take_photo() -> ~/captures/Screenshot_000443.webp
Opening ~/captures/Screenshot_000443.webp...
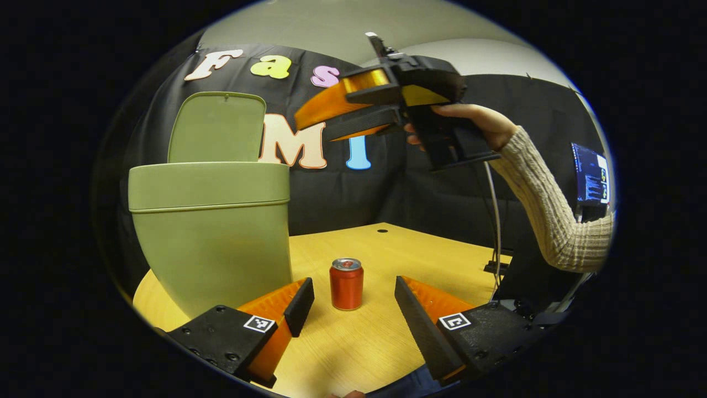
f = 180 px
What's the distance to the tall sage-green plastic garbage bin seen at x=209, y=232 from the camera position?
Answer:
Somewhere near 108 mm.
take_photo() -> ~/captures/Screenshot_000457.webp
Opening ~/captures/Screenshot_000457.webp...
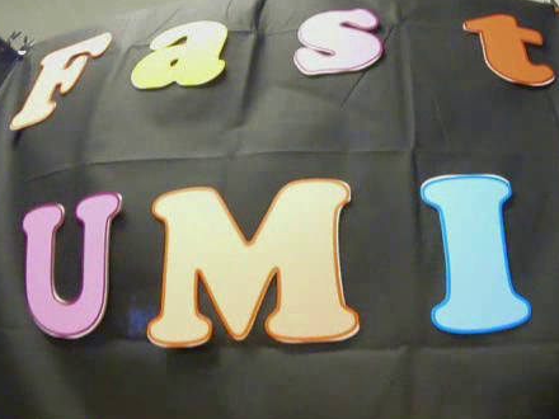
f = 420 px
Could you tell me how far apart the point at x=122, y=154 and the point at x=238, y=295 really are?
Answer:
roughly 419 mm
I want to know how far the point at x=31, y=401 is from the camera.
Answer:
Its depth is about 669 mm.
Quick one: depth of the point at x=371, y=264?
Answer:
603 mm or so.
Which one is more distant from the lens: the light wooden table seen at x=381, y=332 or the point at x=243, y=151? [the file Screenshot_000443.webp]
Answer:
That's the point at x=243, y=151.
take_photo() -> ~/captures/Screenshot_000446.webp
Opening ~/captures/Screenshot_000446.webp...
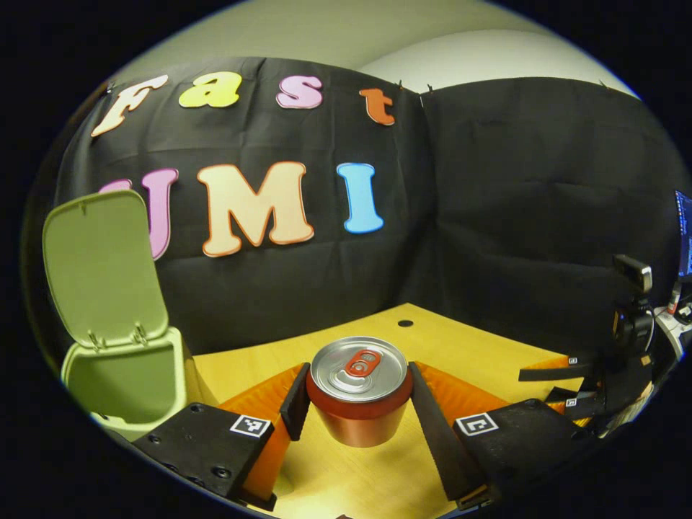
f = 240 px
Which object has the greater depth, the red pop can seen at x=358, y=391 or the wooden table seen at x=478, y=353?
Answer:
The wooden table lies farther out.
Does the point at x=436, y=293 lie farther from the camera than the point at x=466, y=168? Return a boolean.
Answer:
True
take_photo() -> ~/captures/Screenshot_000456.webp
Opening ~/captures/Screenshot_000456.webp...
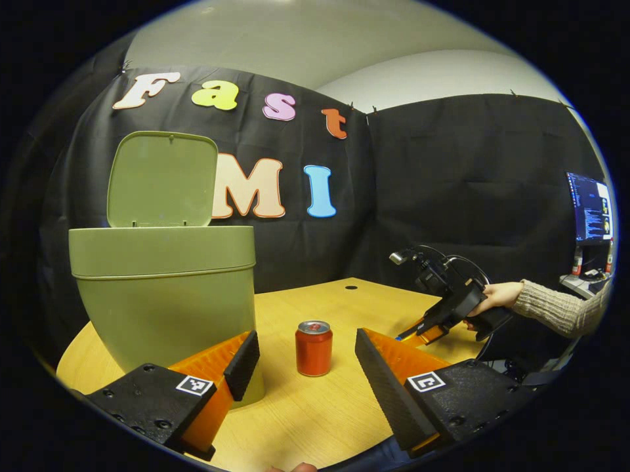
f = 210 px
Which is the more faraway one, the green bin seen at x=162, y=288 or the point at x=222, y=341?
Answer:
The point at x=222, y=341, by depth.
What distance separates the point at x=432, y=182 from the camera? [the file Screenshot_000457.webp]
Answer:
633 mm from the camera.
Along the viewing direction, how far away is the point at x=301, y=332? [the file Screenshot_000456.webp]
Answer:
Estimated at 264 mm.
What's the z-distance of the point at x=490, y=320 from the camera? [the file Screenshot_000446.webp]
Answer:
787 mm from the camera.
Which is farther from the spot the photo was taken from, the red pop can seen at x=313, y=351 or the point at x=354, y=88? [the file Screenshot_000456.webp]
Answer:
Farther: the point at x=354, y=88
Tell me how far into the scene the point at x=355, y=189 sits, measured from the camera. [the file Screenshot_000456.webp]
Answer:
The camera is 1119 mm from the point at x=355, y=189.
